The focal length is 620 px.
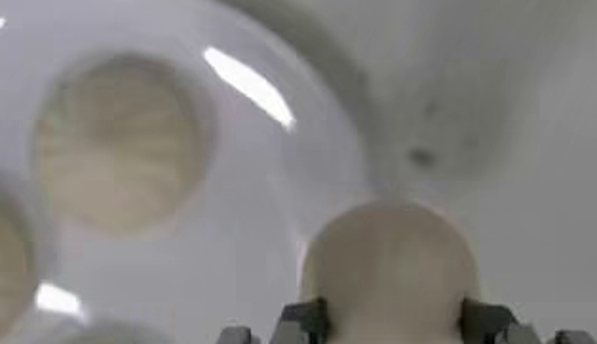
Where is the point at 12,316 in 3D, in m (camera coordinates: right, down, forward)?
(-0.142, 0.072, 0.328)

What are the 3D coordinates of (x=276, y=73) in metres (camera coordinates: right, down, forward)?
(-0.010, -0.052, 0.328)

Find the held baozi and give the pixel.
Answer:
(390, 276)

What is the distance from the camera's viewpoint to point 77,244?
1.123 ft

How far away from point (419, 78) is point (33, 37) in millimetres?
207

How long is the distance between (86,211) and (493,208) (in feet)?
0.76

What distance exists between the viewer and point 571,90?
14.75 inches

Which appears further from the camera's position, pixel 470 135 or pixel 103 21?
pixel 470 135

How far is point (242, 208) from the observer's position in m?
0.35

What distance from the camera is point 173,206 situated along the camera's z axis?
0.34 meters

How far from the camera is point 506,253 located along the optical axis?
1.228 feet

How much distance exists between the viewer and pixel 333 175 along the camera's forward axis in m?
0.34

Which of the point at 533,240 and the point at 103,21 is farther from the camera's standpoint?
the point at 533,240

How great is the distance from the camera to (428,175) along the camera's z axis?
1.204ft

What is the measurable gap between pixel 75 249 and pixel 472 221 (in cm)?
22.5

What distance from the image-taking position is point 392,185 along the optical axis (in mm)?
365

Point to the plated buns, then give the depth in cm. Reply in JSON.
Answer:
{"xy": [120, 143], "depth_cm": 33.7}

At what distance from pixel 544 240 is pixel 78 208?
272 millimetres
